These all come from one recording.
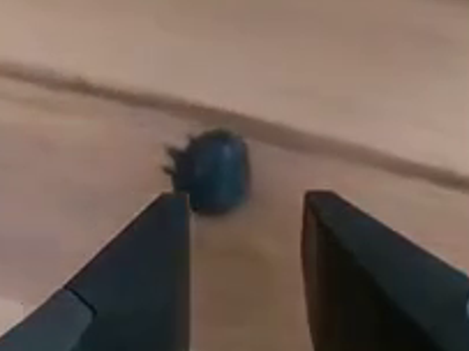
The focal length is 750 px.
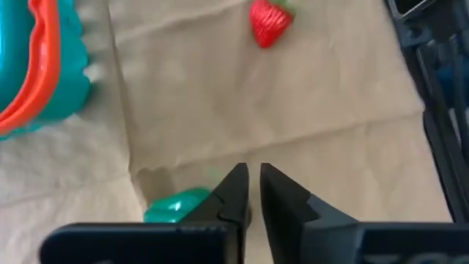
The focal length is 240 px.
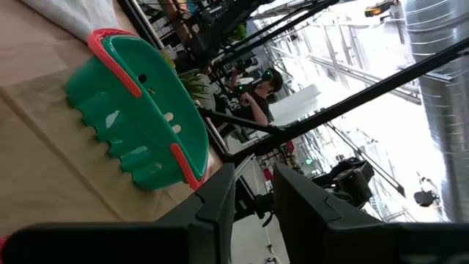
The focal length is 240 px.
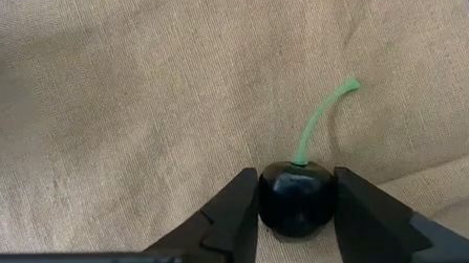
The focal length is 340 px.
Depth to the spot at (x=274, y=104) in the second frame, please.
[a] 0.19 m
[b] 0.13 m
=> [a]
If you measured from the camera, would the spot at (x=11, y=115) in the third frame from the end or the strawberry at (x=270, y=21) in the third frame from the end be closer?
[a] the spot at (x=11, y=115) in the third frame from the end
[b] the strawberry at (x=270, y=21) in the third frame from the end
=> [a]
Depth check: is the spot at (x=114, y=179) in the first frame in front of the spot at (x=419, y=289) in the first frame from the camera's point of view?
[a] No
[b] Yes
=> [a]
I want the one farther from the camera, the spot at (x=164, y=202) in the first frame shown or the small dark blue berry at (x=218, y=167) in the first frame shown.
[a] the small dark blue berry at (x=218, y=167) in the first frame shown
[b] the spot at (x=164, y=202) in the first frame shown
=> [a]
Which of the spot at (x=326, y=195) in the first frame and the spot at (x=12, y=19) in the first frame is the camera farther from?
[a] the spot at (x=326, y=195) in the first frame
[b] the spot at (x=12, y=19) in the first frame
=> [b]
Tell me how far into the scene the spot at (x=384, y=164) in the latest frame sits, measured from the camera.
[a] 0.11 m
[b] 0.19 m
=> [a]
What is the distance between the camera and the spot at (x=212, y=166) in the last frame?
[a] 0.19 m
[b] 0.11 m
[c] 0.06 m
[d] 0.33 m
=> [b]
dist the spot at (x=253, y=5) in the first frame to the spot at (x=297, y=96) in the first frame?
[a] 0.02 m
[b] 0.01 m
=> [a]
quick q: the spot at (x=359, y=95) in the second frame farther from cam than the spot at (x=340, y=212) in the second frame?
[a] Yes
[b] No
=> [a]
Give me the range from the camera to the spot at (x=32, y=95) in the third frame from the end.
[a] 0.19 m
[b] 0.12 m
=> [b]
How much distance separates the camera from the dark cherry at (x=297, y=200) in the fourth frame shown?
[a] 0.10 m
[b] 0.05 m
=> [a]
